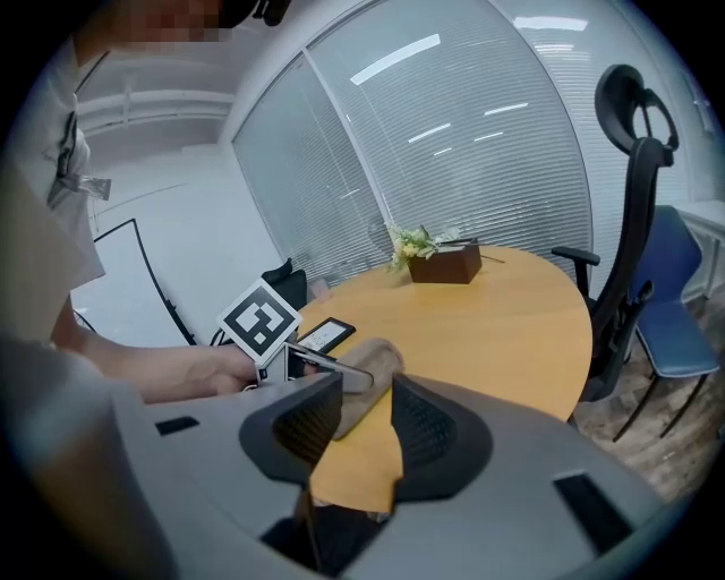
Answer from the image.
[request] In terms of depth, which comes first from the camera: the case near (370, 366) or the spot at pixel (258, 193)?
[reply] case near (370, 366)
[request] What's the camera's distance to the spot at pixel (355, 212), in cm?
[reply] 100.6
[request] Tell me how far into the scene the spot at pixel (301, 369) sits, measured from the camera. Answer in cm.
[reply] 16.6
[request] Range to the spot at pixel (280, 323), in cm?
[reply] 15.8
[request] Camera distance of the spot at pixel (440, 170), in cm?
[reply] 68.3
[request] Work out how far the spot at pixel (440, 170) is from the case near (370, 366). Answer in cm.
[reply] 88.9
